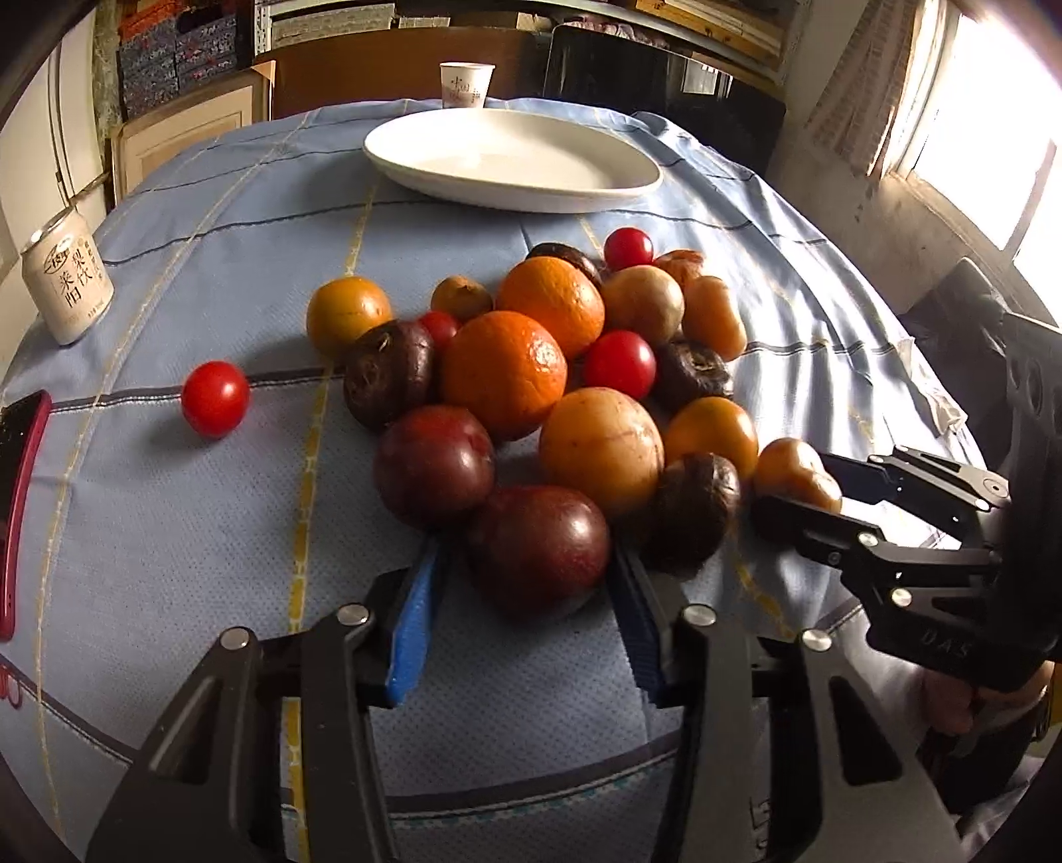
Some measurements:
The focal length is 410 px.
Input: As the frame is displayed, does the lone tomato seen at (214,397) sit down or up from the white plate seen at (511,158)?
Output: down
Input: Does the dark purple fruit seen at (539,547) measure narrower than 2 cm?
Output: No.
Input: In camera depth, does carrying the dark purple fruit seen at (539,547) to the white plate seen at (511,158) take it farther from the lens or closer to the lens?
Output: farther
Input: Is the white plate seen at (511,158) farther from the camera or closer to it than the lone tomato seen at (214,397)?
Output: farther
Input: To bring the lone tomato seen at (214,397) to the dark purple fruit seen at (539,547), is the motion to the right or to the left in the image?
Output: right
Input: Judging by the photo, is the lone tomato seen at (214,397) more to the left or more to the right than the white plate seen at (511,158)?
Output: left
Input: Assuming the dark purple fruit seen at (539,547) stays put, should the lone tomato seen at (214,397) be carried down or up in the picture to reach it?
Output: down
